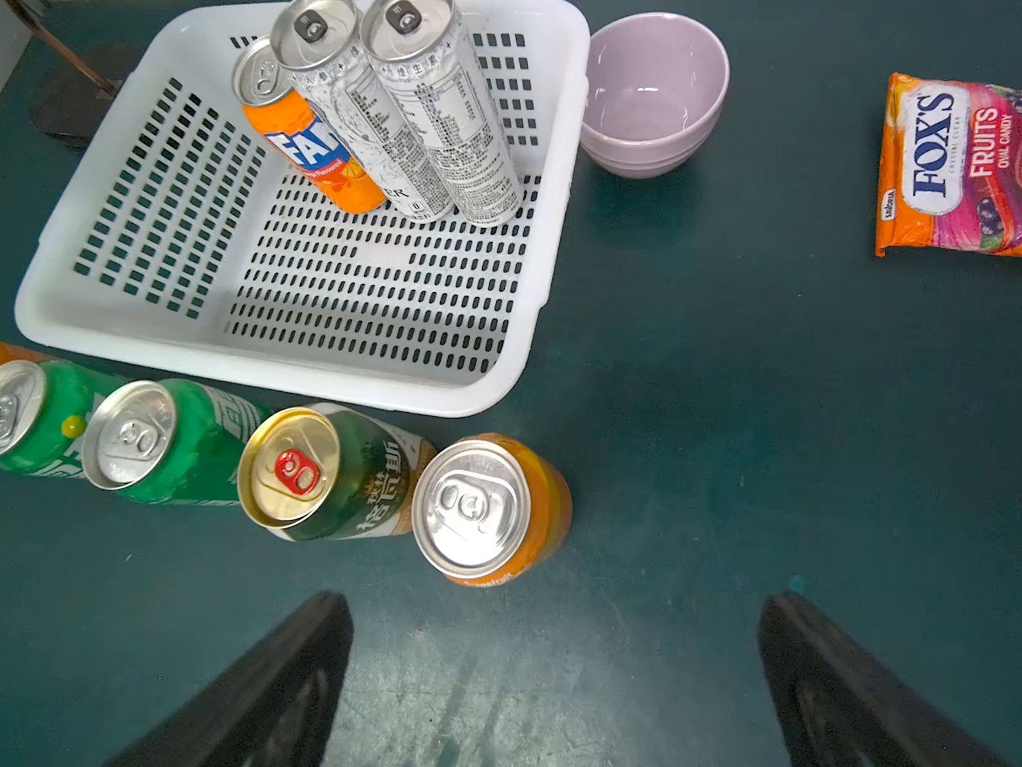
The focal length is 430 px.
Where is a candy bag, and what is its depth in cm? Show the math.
Pixel: (1009, 165)
Edges: (1011, 89), (1011, 256)
Size in pixels = 256 - 89 = 167 px
True size ≈ 11.2 cm
Distance from the camera = focal length * true size / size in pixels = 430 * 11.2 / 167 = 28.8 cm
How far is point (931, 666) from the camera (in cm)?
24.5
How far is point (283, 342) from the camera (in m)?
0.367
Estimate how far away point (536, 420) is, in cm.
31.9
